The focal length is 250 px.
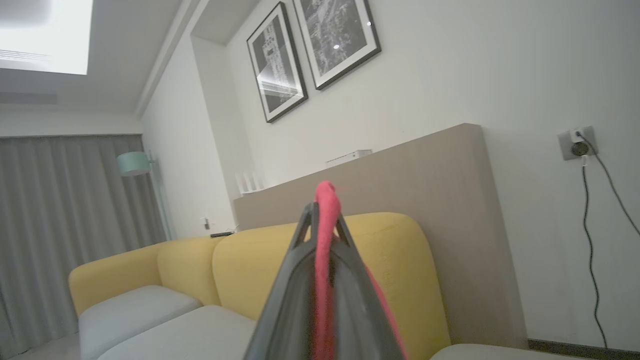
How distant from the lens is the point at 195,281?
149.2 cm

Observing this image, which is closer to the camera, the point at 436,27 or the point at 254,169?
the point at 436,27

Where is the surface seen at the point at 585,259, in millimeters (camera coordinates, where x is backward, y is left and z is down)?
(-762, -877, 227)

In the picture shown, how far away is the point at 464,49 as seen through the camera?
2.981ft

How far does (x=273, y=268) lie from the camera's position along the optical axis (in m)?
0.94

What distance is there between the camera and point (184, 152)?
2.14 metres

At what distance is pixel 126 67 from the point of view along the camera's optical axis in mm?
2176

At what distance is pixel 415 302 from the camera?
2.162ft

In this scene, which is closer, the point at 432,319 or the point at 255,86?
the point at 432,319

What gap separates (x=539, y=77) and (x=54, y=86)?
350.9 centimetres

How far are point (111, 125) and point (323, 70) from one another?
2861mm

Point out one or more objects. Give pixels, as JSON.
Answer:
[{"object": "red cloth", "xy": [325, 200]}]

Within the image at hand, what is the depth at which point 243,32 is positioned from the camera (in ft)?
5.80

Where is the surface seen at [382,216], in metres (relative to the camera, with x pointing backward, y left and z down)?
(-0.764, -0.194, 0.080)

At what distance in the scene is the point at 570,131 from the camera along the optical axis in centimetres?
74.2

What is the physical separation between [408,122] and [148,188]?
3.16m

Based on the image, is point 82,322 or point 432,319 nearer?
point 432,319

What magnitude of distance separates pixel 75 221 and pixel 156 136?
47.56 inches
